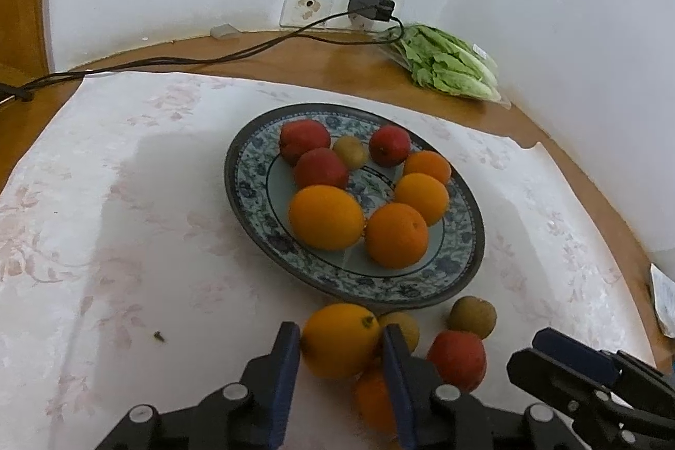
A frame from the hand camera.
### In standard image coordinates, is the x value of the bagged lettuce less than half the image width?
Options: yes | no
no

### Towing the bagged lettuce and the orange at [325, 218] away from the lens together, is the bagged lettuce the trailing one?
Options: no | yes
no

### If someone said the bagged lettuce is farther from the camera than the orange at [325, 218], would they be right or wrong?
Options: right | wrong
right

### If a grasp were aimed at the exact centre of this view, on which side of the bagged lettuce would the gripper close, right or left?
Options: left | right
left

